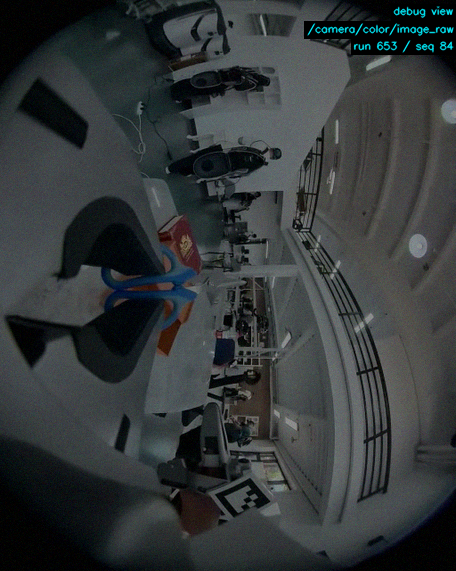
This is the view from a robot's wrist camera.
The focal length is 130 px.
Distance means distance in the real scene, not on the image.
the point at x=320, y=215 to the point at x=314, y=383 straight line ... 7.01 m
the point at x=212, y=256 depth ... 3.73 m
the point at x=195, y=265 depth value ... 0.61 m
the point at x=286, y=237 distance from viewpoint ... 4.27 m
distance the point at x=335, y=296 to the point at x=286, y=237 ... 2.46 m
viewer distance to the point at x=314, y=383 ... 2.44 m
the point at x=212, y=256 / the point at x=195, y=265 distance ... 3.22 m
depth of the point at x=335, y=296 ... 3.02 m
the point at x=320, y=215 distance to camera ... 5.49 m
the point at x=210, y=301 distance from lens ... 1.37 m
